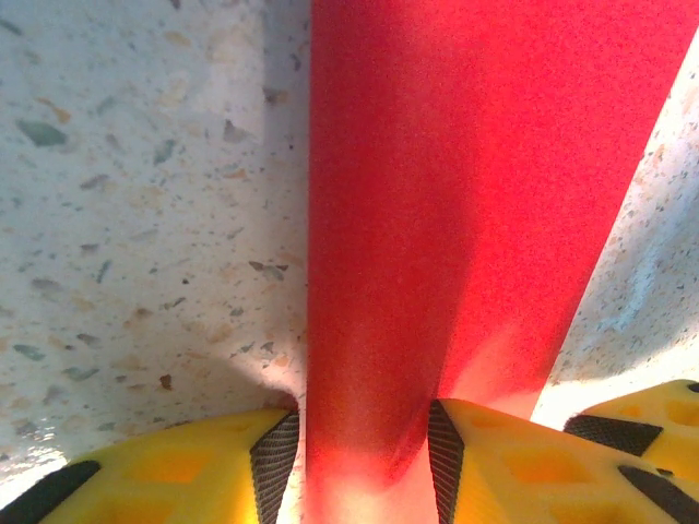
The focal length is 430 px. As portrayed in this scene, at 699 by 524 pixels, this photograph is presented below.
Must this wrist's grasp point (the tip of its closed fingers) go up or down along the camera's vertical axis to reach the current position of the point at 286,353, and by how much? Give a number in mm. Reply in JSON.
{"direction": "up", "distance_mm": 17}

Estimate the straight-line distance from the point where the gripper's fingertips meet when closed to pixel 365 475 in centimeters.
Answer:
2.1

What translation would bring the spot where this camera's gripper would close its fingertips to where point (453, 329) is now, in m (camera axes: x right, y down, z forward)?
(0.022, -0.019, 0.003)

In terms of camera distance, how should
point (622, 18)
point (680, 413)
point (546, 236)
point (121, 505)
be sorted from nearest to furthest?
1. point (121, 505)
2. point (622, 18)
3. point (546, 236)
4. point (680, 413)

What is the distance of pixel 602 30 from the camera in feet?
0.25

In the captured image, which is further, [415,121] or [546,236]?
[546,236]

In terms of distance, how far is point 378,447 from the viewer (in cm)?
9.9

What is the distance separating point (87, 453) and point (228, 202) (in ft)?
0.15

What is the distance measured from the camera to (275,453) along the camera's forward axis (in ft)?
0.27

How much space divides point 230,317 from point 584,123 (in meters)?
0.08

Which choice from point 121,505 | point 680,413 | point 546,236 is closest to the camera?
point 121,505

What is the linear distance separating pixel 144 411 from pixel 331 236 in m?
0.04

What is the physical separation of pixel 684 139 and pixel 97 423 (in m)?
0.14

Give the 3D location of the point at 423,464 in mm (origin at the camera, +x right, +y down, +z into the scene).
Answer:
(20, 56, 117)

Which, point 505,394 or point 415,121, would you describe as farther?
point 505,394

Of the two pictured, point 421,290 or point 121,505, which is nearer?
point 121,505

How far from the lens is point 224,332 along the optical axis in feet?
0.23

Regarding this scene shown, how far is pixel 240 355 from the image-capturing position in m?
0.08

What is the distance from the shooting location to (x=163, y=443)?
2.71 inches

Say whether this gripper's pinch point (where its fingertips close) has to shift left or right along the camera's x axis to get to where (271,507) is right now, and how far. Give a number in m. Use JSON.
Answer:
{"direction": "left", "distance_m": 0.017}

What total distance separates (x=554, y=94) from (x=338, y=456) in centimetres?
8.9

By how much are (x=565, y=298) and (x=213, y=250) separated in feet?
0.32

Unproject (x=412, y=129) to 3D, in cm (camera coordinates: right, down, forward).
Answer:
(1.0, -2.0, 6.5)

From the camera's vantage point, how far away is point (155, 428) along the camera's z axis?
75mm

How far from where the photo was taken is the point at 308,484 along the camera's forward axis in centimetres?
10.5

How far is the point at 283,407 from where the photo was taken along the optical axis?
88 mm

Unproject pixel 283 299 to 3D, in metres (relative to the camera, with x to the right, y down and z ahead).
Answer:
(-0.011, 0.007, 0.074)
